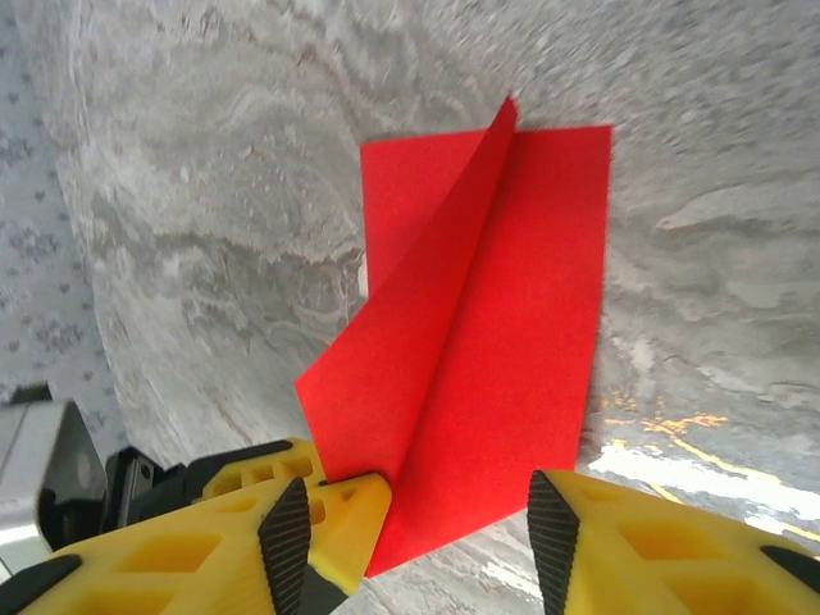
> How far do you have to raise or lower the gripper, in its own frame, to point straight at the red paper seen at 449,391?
0.026 m down
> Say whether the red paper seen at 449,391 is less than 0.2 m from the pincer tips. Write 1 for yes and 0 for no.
1
